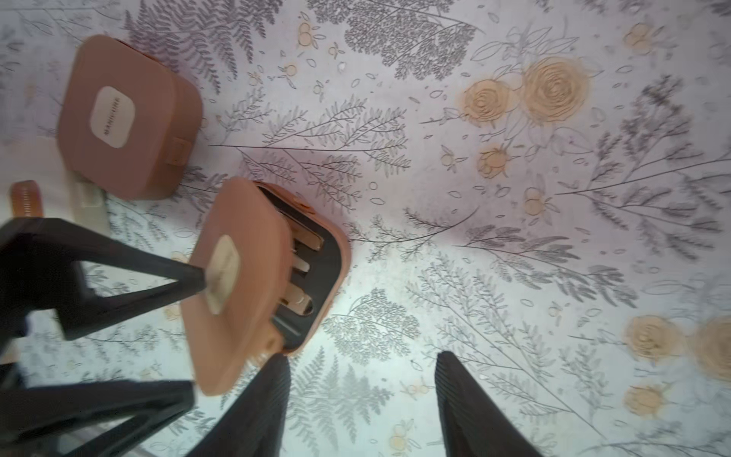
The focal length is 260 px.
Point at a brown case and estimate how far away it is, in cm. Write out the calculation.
Location: (125, 146)
Opposite edges: (103, 188), (150, 57)
Size in pixels = √((150 − 103)² + (188 − 57)²) = 139 px
Actual size ≈ 10.7 cm
Depth = focal length × actual size / size in pixels = 260 × 10.7 / 139 = 20.0 cm
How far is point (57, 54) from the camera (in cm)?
25.2
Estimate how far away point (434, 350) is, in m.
0.19
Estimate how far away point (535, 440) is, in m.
0.18
